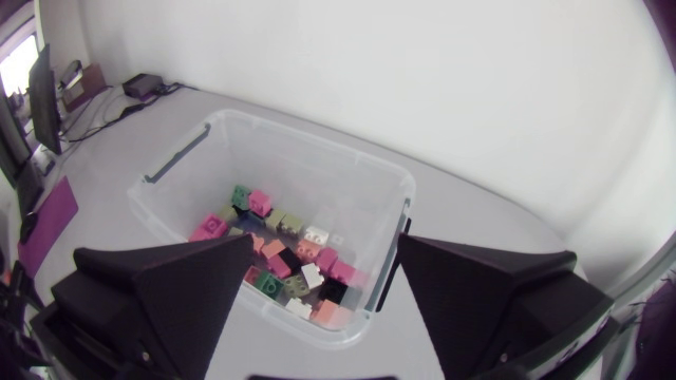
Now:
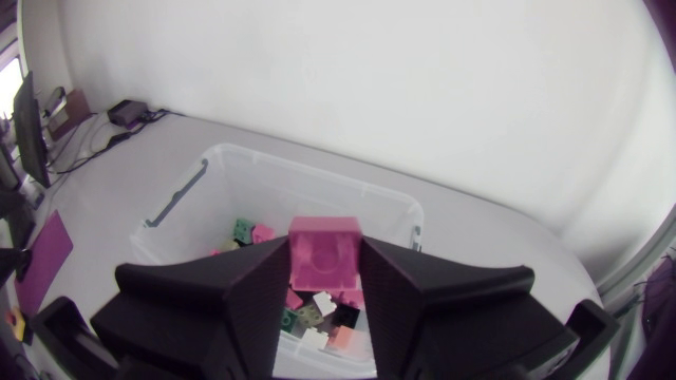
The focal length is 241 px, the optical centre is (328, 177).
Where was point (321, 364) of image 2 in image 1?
[288, 325]
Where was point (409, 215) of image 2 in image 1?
[401, 188]
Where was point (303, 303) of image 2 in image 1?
[291, 273]
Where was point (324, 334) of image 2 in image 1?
[308, 306]
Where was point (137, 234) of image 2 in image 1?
[135, 188]
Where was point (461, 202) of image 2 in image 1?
[464, 190]
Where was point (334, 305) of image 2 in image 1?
[322, 278]
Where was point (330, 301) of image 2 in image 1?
[318, 274]
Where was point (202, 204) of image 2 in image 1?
[202, 166]
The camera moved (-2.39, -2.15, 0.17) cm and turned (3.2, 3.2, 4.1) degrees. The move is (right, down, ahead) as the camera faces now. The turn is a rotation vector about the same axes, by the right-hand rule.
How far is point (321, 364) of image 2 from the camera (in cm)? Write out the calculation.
Match in image 1: (288, 325)
Lens distortion: too large to triangulate
Estimated depth ≈ 13.9 cm
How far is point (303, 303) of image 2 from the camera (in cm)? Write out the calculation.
Match in image 1: (291, 273)
Lens distortion: too large to triangulate
Estimated depth ≈ 30.5 cm
